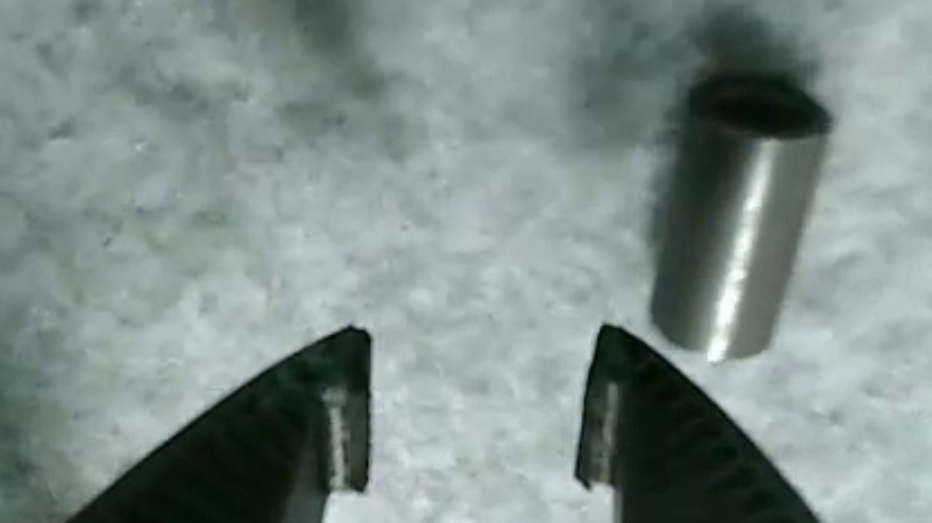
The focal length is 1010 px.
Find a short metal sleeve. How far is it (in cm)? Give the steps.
Pixel: (735, 216)
Edges: (696, 352), (770, 72)
Size in pixels = √((770 - 696)² + (352 - 72)²) = 290 px
True size ≈ 3.9 cm
Distance = focal length × true size / size in pixels = 1010 × 3.9 / 290 = 13.6 cm
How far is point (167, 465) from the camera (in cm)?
10.0
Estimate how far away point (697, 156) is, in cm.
12.9
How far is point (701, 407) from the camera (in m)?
0.12
